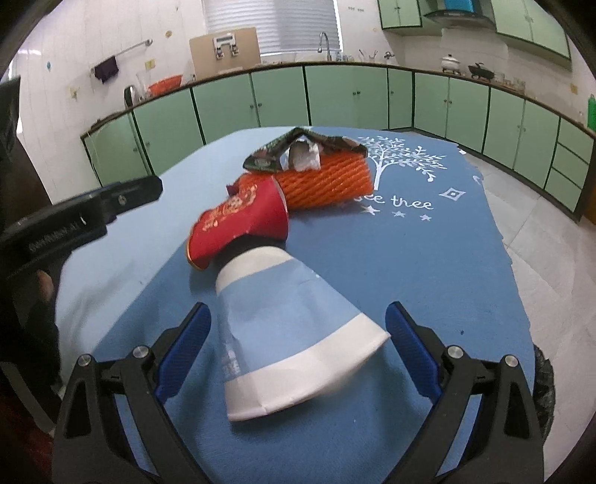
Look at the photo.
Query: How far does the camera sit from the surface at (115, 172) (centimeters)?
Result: 114 centimeters
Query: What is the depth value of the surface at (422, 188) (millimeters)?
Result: 237 millimeters
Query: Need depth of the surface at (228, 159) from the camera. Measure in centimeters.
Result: 39 centimeters
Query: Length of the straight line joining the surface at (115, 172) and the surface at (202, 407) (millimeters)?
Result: 1713 millimeters
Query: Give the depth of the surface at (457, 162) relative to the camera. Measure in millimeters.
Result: 281 millimeters
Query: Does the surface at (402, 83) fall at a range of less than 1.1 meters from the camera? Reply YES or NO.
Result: NO
